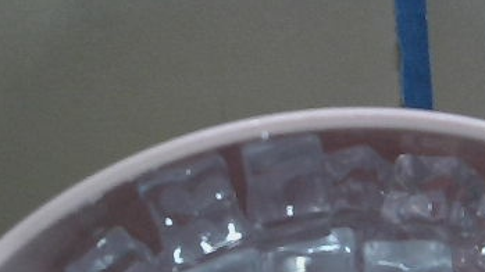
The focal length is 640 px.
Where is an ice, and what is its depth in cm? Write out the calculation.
Location: (191, 200)
Edges: (156, 223), (233, 194)
Apparent size = sqrt((233 - 156)^2 + (223 - 194)^2) = 82 px
True size ≈ 2.1 cm
Distance = focal length * true size / apparent size = 640 * 2.1 / 82 = 16.4 cm
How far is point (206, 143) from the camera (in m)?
0.112
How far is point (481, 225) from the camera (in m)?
0.162
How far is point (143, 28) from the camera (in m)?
0.207
